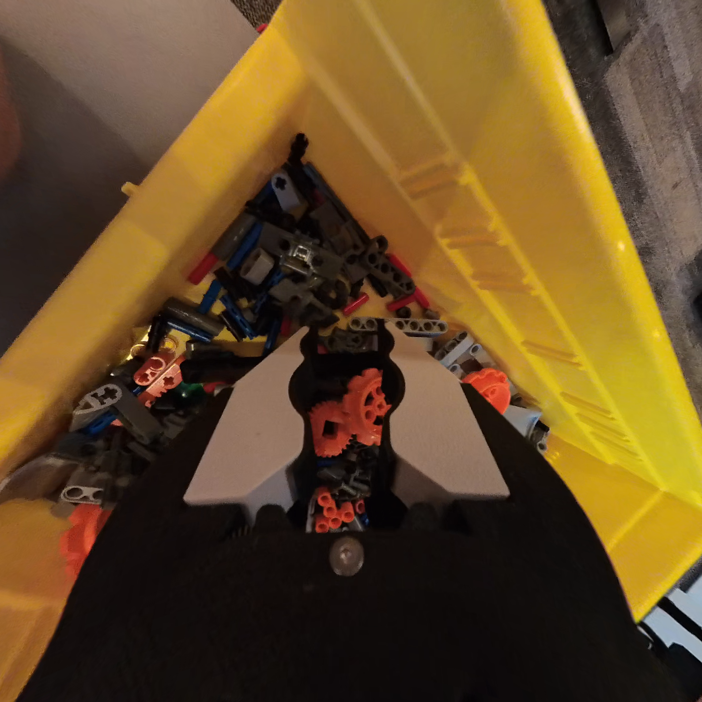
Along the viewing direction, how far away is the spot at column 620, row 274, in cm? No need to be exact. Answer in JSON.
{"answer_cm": 8}
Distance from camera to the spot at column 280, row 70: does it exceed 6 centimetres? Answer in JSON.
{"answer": true}
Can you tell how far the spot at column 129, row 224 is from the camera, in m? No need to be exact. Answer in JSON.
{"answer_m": 0.08}
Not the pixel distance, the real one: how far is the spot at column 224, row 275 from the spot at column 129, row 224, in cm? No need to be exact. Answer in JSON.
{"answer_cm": 5}
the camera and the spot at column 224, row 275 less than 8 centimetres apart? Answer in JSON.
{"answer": false}
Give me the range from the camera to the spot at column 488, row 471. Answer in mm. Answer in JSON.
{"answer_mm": 68}
